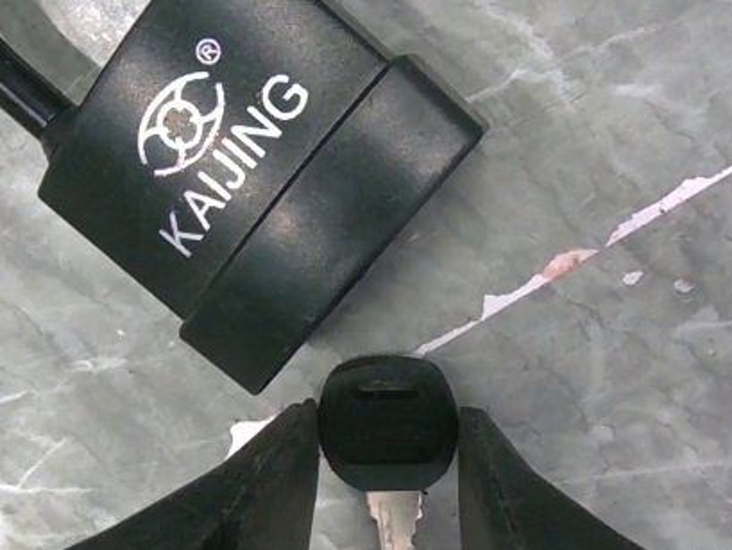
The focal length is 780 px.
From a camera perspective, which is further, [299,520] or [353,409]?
[353,409]

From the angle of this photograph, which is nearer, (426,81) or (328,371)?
(426,81)

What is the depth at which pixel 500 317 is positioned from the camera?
0.143 metres

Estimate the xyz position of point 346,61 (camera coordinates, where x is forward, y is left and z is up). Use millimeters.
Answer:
(111, 3, 29)

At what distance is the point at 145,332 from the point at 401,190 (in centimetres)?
6.9

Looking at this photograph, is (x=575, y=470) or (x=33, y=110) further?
(x=575, y=470)

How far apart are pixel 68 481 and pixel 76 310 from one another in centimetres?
4.0

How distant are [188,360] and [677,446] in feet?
0.318

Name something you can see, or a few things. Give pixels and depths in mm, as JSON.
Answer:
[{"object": "black padlock", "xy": [233, 151], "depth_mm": 113}, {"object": "key", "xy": [391, 423], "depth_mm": 143}]

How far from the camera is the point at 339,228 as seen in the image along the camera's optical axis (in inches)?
4.41

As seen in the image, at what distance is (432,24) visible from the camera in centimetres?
13.0

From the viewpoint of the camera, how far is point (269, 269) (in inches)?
4.55

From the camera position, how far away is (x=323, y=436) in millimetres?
145

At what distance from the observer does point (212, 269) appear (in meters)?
0.120

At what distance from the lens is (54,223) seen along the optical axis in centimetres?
15.0

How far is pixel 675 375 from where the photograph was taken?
141 millimetres

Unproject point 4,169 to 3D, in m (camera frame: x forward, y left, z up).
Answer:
(0.148, 0.066, 0.019)

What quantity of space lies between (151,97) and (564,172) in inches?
2.68
